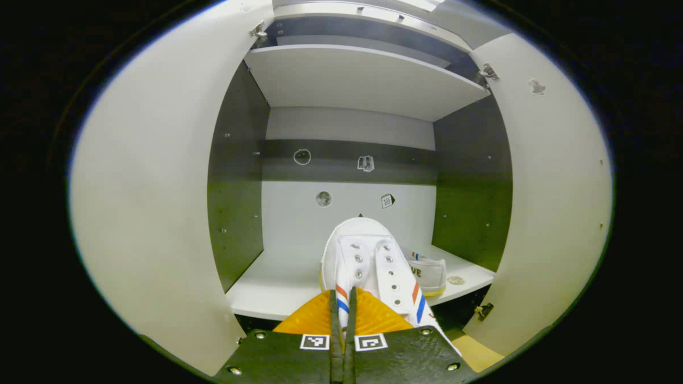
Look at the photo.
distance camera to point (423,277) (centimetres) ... 22.7
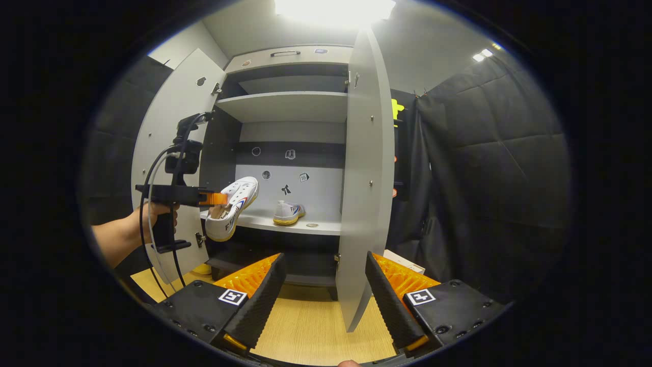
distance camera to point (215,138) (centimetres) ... 48.7
